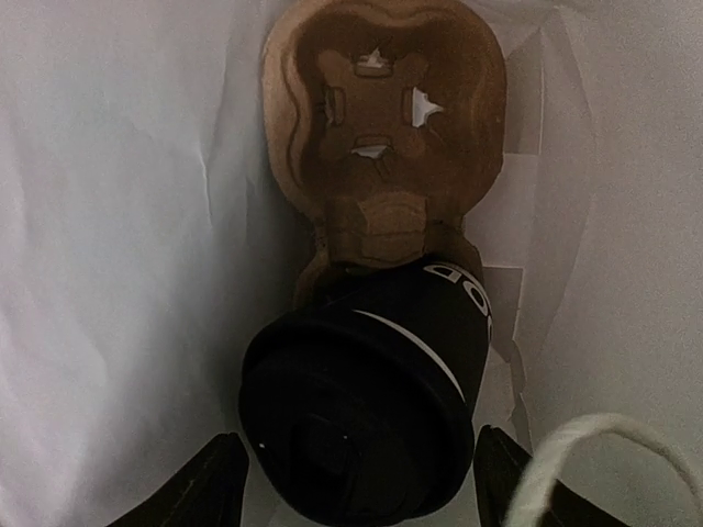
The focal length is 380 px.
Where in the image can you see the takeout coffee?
(368, 384)

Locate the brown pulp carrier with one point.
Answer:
(379, 121)

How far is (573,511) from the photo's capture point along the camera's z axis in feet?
0.16

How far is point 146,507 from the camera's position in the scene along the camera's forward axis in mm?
54

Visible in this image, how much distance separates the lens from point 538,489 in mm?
59

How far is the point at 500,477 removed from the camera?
0.07 m

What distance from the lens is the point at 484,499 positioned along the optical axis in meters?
0.08

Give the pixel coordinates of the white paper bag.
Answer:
(132,220)
